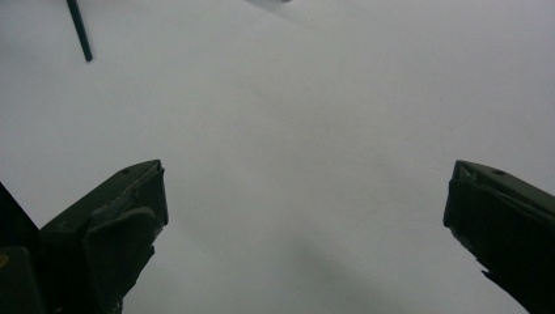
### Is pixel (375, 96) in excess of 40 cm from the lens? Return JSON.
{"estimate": false}

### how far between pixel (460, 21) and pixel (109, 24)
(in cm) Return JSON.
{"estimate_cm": 32.0}

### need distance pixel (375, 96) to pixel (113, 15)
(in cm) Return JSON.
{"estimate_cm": 24.7}

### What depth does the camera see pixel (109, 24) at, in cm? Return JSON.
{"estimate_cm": 25.6}

